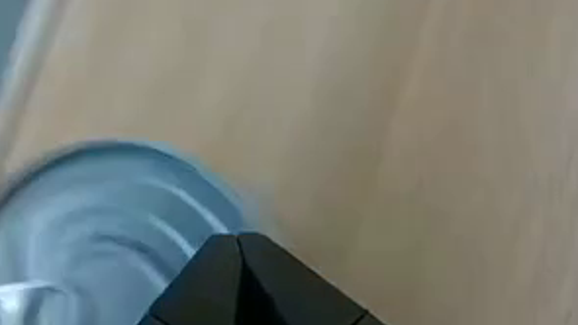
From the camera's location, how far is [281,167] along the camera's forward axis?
163 millimetres

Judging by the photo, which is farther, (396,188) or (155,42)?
(155,42)

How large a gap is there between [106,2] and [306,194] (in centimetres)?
8.4

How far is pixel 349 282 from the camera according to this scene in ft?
0.508

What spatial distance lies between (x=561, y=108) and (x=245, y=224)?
76 millimetres

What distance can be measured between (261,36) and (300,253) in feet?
0.192

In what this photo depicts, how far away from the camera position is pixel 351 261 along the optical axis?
155 mm

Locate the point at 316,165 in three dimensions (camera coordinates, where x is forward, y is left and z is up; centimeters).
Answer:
(16.2, -0.6, -0.1)

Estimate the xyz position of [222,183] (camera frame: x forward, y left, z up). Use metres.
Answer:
(0.164, 0.018, -0.005)

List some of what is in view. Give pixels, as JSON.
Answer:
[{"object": "silver tin", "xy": [87, 267]}]

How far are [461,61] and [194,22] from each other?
71mm

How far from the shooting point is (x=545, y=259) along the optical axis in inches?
5.77

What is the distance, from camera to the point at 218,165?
167mm

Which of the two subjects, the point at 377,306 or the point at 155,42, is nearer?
the point at 377,306

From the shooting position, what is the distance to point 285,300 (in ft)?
0.261

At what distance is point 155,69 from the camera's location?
0.578ft

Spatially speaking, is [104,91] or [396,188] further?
[104,91]

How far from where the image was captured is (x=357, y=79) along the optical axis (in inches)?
6.42
